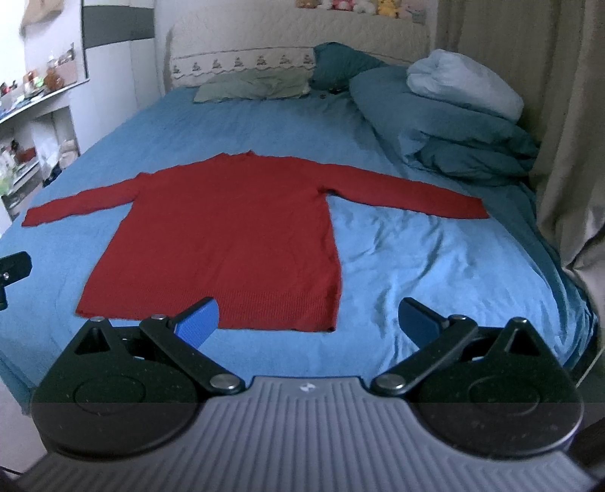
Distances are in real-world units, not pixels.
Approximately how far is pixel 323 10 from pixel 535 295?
188.4 cm

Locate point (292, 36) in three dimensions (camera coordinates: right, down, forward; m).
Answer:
(-0.095, -1.294, 1.445)

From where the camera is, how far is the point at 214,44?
4.680ft

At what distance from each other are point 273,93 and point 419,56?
41.84 inches

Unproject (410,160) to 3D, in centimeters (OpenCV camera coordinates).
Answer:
(29.8, -23.0, 75.5)

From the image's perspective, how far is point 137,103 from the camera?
4.524ft

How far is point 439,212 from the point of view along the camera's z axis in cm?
62.8

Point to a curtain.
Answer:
(567, 133)

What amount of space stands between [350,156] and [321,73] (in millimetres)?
989

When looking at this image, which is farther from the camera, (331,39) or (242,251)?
(331,39)

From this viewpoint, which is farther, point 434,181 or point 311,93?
point 311,93

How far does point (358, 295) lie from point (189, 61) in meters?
1.855

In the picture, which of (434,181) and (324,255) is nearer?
(324,255)

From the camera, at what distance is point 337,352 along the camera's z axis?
35.8 centimetres

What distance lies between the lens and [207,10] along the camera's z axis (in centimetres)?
129.5

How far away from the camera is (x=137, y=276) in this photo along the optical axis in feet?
1.438

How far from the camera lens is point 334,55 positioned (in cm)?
146.5

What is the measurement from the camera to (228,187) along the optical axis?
68.7 centimetres
